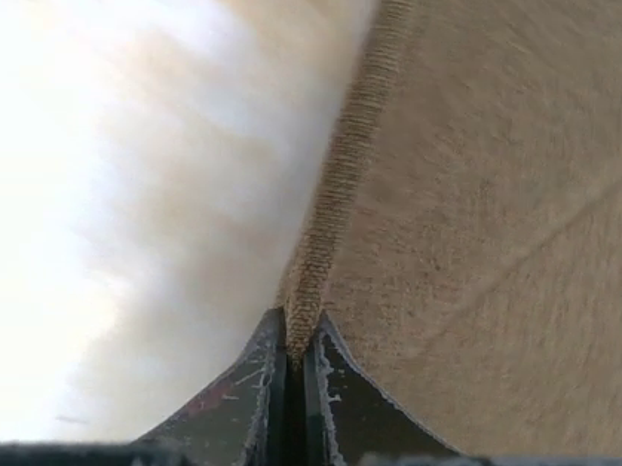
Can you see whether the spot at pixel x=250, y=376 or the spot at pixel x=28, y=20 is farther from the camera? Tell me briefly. The spot at pixel x=28, y=20 is further away.
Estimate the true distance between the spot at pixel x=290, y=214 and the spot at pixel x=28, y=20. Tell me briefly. Somewhere around 96 millimetres.
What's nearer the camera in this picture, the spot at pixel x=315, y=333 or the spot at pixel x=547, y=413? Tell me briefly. That would be the spot at pixel x=315, y=333.
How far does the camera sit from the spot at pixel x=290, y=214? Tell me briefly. 200 millimetres or so.
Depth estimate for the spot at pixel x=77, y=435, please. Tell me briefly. 188 millimetres from the camera.
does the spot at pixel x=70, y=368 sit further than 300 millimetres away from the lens nope
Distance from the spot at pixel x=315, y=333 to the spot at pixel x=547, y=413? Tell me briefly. Roughly 123 millimetres.
